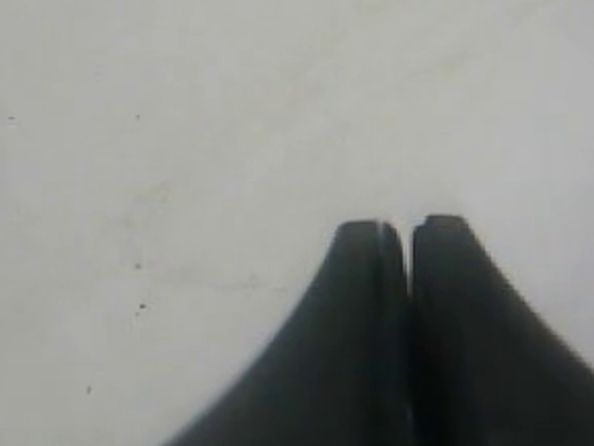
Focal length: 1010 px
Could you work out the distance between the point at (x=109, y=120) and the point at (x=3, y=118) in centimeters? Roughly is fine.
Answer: ~4 centimeters.
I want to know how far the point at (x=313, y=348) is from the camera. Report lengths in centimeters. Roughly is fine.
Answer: ~9 centimeters.
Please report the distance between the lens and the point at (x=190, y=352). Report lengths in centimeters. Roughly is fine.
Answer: ~31 centimeters.
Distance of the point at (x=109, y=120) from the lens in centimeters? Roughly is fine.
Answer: ~34 centimeters.
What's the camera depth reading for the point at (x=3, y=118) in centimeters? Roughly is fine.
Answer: ~34 centimeters.
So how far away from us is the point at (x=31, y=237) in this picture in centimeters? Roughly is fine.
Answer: ~33 centimeters.
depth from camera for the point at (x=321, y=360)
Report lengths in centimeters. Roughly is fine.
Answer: ~9 centimeters.
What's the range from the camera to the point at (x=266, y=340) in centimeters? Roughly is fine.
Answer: ~31 centimeters.
